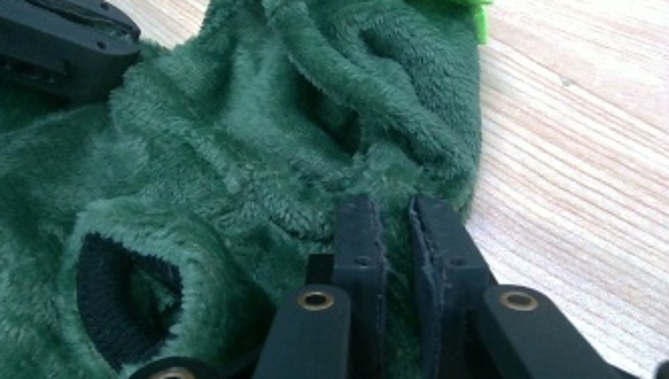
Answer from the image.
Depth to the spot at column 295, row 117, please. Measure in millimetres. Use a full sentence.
The spot at column 295, row 117 has a depth from the camera of 110 millimetres.
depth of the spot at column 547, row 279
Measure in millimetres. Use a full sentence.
The spot at column 547, row 279 lies at roughly 109 millimetres from the camera.
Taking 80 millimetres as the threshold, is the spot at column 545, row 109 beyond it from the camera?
yes
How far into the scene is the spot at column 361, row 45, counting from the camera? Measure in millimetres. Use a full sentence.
The range from the camera to the spot at column 361, row 45 is 100 millimetres.
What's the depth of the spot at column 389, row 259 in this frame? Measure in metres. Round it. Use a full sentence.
The z-distance from the camera to the spot at column 389, row 259 is 0.09 metres.
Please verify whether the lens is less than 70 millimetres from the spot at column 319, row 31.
no
